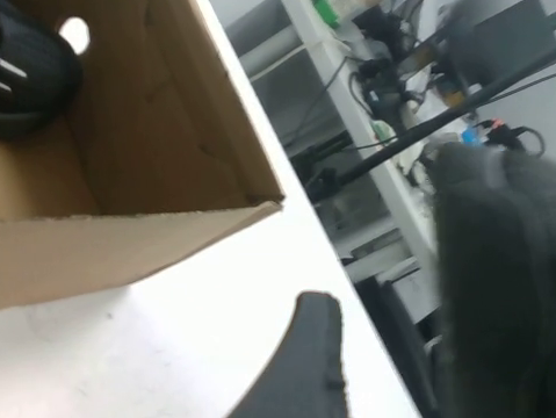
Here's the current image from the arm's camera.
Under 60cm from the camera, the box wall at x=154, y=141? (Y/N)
Y
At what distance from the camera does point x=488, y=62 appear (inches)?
90.9in
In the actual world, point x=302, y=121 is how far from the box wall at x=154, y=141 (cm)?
145.7cm
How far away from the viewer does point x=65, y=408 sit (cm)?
38.2cm
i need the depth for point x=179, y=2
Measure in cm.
44.7cm
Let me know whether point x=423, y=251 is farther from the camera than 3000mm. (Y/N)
N
